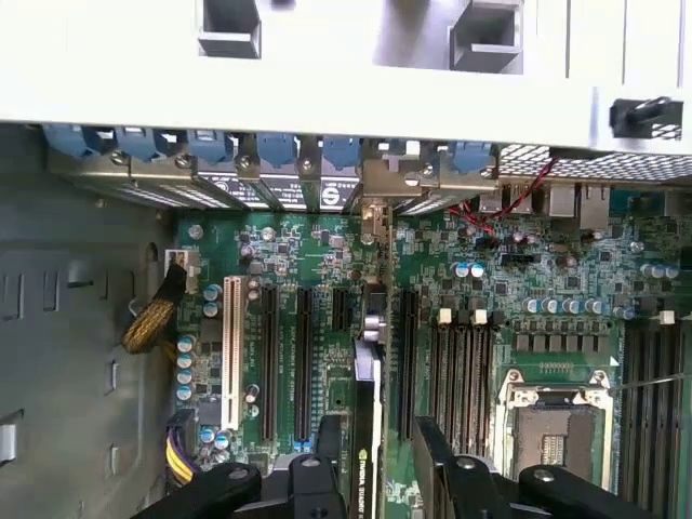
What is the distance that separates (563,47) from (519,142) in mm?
239

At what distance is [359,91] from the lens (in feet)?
0.326

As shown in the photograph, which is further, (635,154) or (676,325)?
(676,325)

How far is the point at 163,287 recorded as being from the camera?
7.44 inches

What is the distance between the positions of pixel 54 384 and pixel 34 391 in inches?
0.43

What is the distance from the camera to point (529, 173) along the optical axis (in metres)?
0.218

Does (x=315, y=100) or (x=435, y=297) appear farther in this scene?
(x=435, y=297)

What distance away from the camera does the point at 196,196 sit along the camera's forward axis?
7.38 inches

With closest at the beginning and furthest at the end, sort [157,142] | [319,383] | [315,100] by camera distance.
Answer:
[315,100] < [157,142] < [319,383]

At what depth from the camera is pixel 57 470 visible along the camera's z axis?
149mm

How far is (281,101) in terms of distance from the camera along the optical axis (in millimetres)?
98

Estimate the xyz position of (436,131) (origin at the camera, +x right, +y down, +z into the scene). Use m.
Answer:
(0.022, -0.032, 0.101)

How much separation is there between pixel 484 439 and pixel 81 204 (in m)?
0.246

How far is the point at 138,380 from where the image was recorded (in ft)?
0.704

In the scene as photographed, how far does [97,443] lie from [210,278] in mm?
101

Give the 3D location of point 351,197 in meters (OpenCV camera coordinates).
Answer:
(0.003, -0.030, 0.188)

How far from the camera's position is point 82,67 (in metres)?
0.095

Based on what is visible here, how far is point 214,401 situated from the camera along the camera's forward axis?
0.809 ft

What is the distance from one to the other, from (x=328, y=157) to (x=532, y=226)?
6.85 inches

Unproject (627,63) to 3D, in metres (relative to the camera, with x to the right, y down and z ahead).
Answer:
(0.192, -0.137, 0.286)

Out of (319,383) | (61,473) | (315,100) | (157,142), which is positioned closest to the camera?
(315,100)

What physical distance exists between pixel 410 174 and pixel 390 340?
13.1cm

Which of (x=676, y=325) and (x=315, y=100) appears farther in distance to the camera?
(x=676, y=325)
